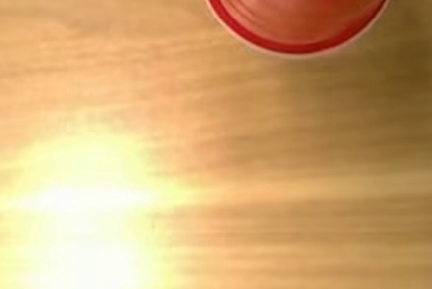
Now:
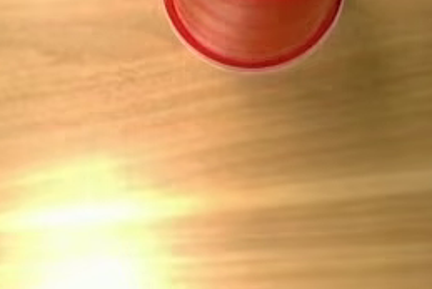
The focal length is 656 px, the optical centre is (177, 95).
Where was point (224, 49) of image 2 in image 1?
[265, 31]
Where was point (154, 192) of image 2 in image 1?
[180, 179]
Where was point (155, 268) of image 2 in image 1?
[179, 257]
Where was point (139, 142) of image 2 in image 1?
[167, 126]
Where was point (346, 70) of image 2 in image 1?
[393, 59]
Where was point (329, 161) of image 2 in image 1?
[369, 155]
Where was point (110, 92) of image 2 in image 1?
[138, 70]
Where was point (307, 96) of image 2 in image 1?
[350, 84]
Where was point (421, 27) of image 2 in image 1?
out of view
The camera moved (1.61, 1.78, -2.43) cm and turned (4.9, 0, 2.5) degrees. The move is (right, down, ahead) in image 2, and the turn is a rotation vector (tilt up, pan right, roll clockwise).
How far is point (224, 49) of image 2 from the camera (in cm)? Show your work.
In image 1: (265, 31)
Lens distortion: small
Corrected for the turn = (265, 31) rotated by (-4.9, 0, -2.5) degrees = (263, 84)
Parallax in x = 263 - 224 = 39 px
Pixels from centre = 263 - 177 = 86 px
Depth = (focal length * move right - pixels from centre * move ahead) / parallax = (656 * 1.61 - 86 * (-2.43)) / 39 = (1056.16 - (-208.98)) / 39 = 1265.14 / 39 = 32.4 cm
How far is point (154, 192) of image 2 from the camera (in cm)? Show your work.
In image 1: (180, 179)
Lens distortion: small
Corrected for the turn = (180, 179) rotated by (-4.9, 0, -2.5) degrees = (185, 237)
Parallax in y = 237 - 192 = 45 px
Pixels from centre = 237 - 95 = 142 px
Depth = (focal length * move down - pixels from centre * move ahead) / parallax = (656 * 1.78 - 142 * (-2.43)) / 45 = (1167.68 - (-345.06)) / 45 = 1512.74 / 45 = 33.6 cm
